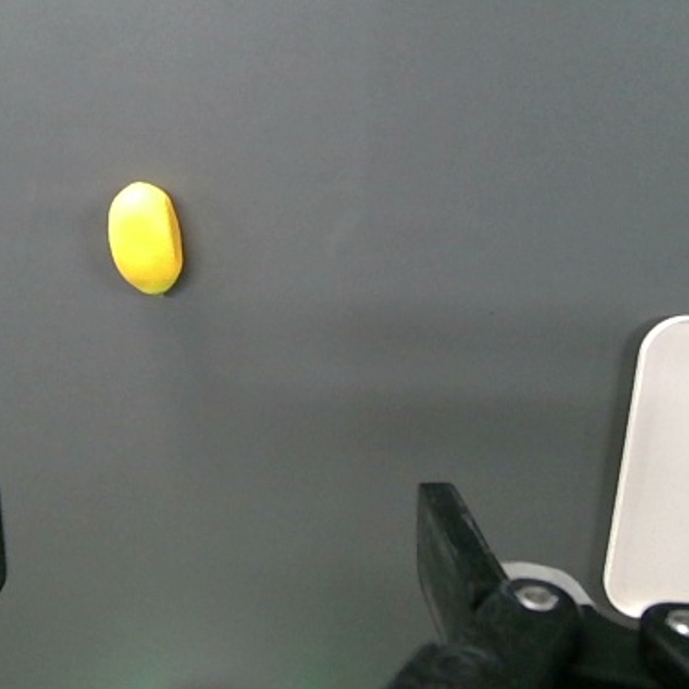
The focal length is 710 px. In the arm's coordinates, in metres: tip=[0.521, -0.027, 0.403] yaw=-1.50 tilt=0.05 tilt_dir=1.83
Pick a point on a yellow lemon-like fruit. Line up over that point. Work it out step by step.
Yellow lemon-like fruit: at (144, 221)
Going straight down, the gripper lands at: (262, 236)
Gap right in the image ≈ -0.087 m
Gap up in the image ≈ 0.017 m
Image right, in the arm's axes = (cos(yaw), sin(yaw)) = (cos(-1.50), sin(-1.50)) = (0.071, -0.997)
Image up, in the arm's axes = (-sin(yaw), cos(yaw)) = (0.997, 0.071)
Move = gap right × image right + gap up × image up = -0.087 × (0.071, -0.997) + 0.017 × (0.997, 0.071) = (0.011, 0.088) m
Target = tip + move = (0.521, -0.027) + (0.011, 0.088) = (0.532, 0.061) m
Distance to move = √(0.011² + 0.088²) = 0.089 m
Lined up before the move (within 0.02 m)? 0.089 ≥ 0.02, so no
